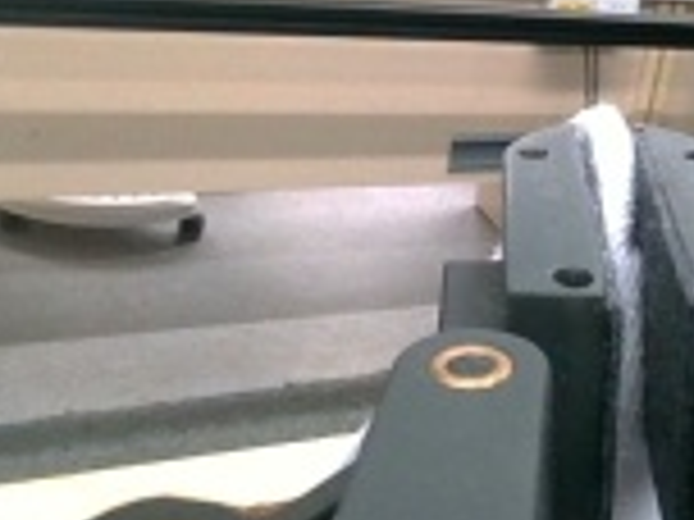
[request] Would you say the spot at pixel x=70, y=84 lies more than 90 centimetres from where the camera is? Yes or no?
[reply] Yes.
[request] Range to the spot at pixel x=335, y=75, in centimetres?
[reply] 157.3
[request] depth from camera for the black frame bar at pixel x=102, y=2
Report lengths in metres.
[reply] 1.095
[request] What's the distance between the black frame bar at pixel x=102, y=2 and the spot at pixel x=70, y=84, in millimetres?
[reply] 388
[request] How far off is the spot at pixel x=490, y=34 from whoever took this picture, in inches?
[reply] 50.4
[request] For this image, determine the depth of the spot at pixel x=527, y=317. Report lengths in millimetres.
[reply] 81
